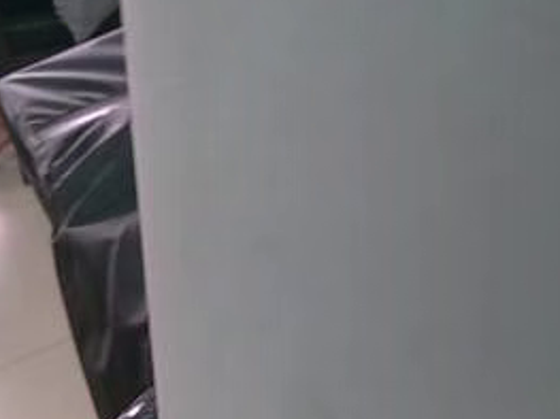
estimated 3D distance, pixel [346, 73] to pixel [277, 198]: 1 cm
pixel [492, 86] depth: 5 cm
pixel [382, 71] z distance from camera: 5 cm
